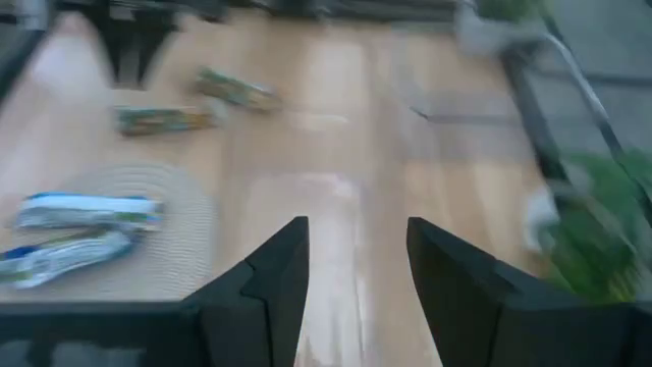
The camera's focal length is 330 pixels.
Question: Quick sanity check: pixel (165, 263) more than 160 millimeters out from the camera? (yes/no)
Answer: Yes.

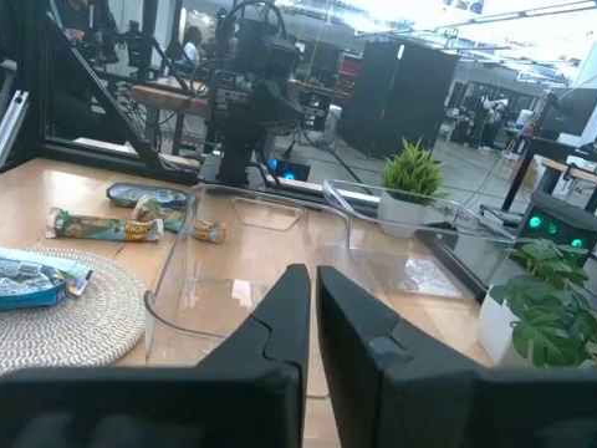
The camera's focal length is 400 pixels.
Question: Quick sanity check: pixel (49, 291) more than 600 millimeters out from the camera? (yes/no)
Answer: No.

